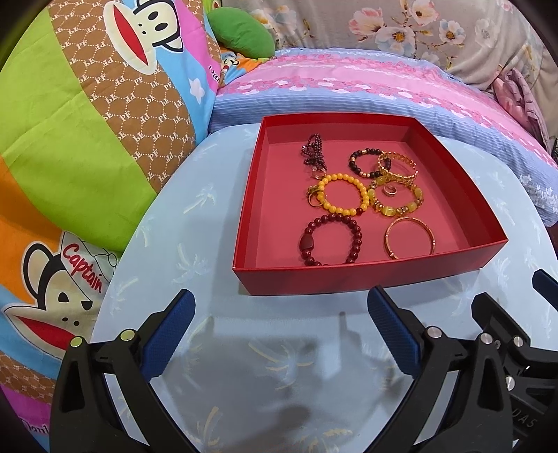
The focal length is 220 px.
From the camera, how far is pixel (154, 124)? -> Roughly 25.5 centimeters.
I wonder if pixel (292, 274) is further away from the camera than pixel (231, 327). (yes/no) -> No.
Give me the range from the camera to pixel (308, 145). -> Roughly 28.0 centimeters.
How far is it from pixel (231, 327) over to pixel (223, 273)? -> Roughly 5.1 centimeters.
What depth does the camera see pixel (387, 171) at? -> Roughly 22.4 centimeters.
